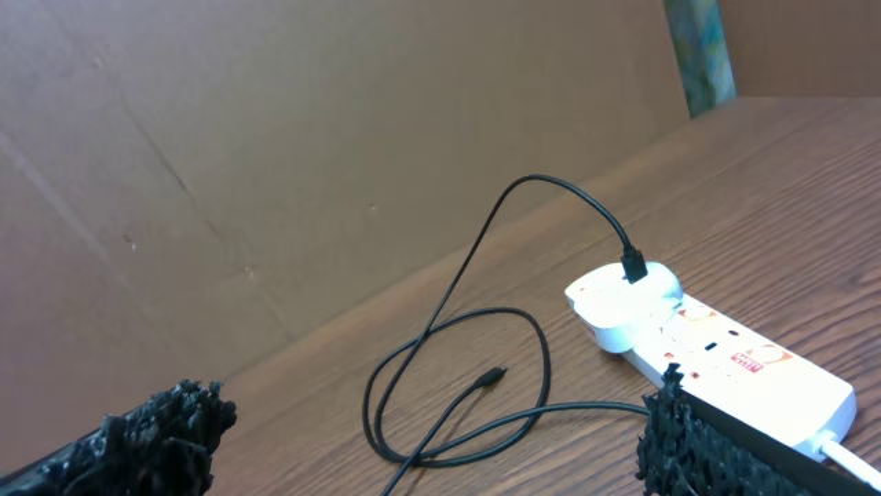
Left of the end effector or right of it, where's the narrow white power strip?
right
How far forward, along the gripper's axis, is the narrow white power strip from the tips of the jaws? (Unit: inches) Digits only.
7.1
